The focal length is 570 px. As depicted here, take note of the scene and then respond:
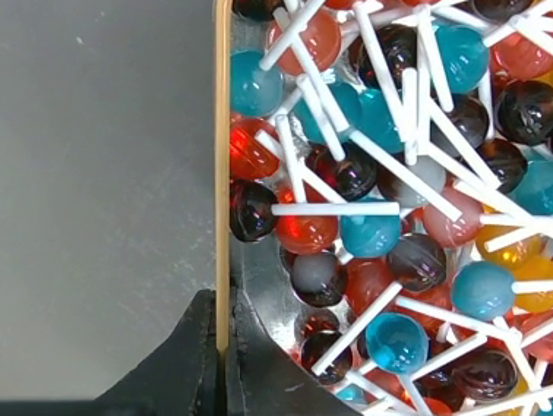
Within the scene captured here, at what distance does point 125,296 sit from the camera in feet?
0.619

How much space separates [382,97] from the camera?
0.460 feet

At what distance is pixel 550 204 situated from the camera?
0.480 ft

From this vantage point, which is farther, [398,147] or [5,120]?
[5,120]

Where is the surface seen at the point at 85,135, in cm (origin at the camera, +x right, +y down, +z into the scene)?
(-5.8, -2.2, 17.1)

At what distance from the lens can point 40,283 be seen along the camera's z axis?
0.191m

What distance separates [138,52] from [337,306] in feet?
0.305

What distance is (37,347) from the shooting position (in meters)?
0.201

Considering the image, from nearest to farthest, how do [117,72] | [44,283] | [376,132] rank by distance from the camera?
[376,132] → [117,72] → [44,283]

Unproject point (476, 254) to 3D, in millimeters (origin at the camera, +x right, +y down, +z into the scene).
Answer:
(52, 12, 156)

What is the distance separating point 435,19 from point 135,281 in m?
0.118

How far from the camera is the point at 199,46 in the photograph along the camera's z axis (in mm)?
159

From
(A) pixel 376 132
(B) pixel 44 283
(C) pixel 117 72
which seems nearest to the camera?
(A) pixel 376 132

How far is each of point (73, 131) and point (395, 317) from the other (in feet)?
0.356

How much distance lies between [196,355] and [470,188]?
82 millimetres

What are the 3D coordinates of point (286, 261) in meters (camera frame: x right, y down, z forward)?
(0.002, 0.015, 0.164)

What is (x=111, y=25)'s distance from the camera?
0.521 ft

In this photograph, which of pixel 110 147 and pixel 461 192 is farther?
pixel 110 147

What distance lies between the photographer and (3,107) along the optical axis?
0.170 metres

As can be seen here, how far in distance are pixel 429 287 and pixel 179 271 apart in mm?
77

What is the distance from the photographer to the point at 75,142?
172 millimetres

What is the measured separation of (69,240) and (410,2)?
4.90 inches

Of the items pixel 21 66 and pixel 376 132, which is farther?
pixel 21 66
